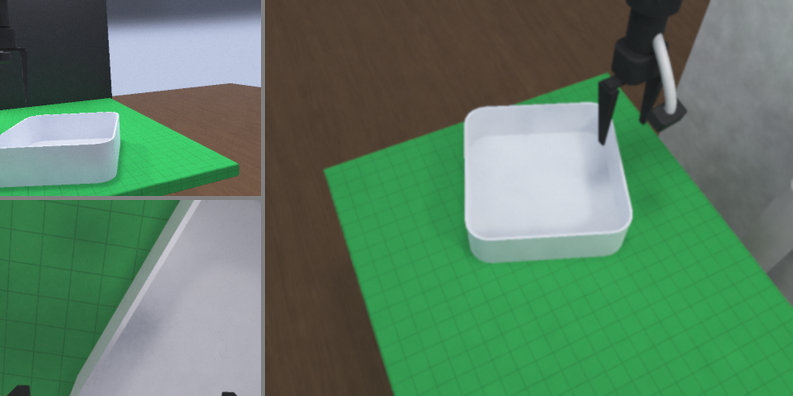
Tell me how far into the scene the bin at (225, 320) sits, measured from the camera.
A) 45.2 cm
B) 24.8 cm

B)

depth from camera for point (119, 244)
A) 23.6 cm
B) 15.0 cm

A)

Work out how far point (111, 393) is from the camera's viewpoint.
A) 42.5 cm
B) 16.7 cm
C) 10.5 cm
D) 26.6 cm

D)

